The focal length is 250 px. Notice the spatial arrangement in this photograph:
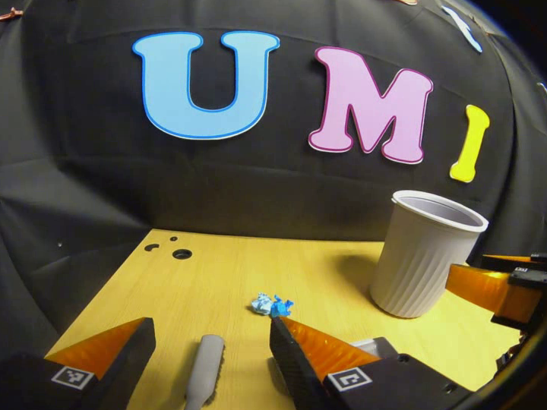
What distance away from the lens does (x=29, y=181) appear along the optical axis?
16.48 inches

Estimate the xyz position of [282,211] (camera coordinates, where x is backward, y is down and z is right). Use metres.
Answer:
(-0.716, 0.021, 0.029)

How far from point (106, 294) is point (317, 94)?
746 millimetres

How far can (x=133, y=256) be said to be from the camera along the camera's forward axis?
0.569 meters

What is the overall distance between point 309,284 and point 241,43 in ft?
2.269

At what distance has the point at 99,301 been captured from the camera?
0.373m

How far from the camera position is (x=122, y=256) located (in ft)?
2.323

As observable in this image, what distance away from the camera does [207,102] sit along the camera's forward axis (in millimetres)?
525

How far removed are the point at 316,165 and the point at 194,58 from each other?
448mm

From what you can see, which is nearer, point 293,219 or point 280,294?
point 280,294

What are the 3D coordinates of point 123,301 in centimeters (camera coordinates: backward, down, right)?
(-39.6, 23.4, -30.0)

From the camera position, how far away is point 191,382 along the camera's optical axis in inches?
9.11

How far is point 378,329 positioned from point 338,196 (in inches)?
17.01

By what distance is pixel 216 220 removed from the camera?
0.703 metres

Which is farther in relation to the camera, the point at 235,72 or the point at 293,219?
the point at 293,219

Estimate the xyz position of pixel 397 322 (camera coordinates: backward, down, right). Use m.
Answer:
(-0.449, 0.292, 0.309)

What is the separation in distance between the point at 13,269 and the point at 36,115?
0.532m

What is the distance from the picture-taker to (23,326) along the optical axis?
30.8 cm

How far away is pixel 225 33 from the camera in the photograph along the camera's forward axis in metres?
0.447

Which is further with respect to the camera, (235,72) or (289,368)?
(235,72)

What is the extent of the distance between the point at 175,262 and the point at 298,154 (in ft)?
1.515
